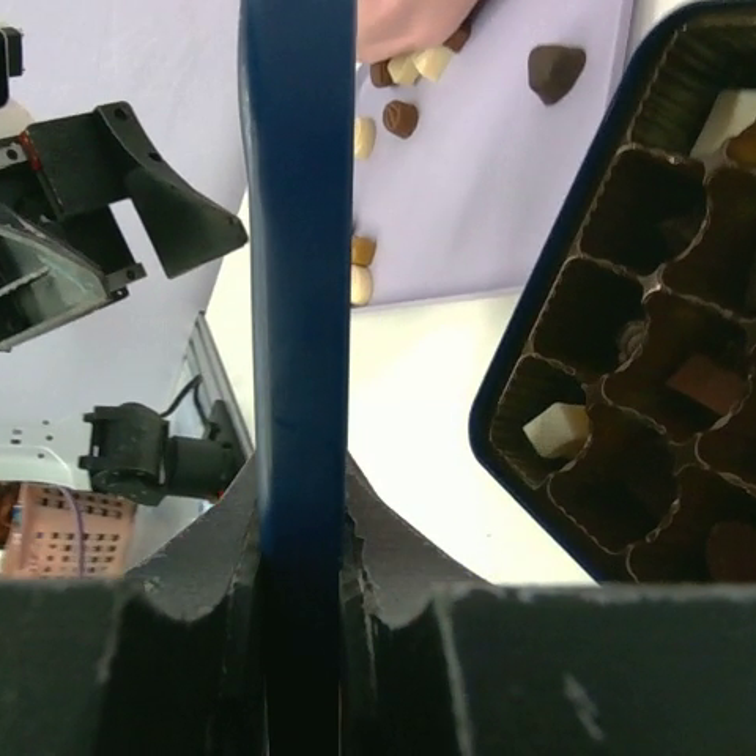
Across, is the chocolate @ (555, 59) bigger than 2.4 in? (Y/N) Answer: N
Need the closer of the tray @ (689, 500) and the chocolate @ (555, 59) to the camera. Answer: the tray
